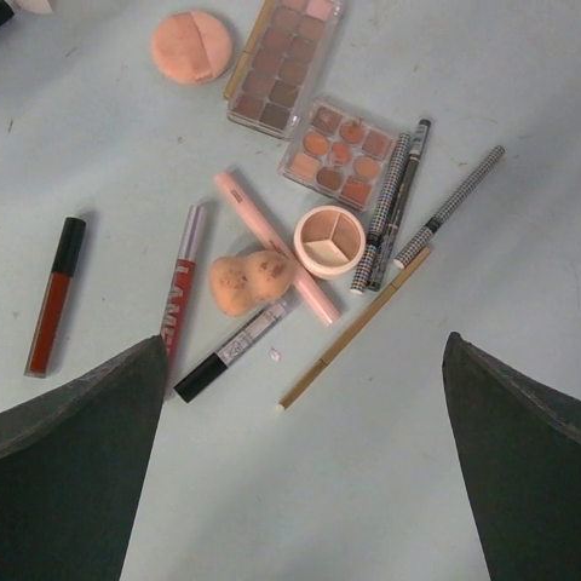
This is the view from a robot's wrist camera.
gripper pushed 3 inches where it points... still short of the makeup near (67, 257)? yes
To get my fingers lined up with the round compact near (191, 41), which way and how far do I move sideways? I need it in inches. 3.2 inches to the left
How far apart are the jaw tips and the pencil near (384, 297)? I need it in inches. around 8.8 inches
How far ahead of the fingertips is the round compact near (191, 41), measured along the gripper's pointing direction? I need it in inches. around 11.7 inches
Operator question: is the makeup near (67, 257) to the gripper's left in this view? yes
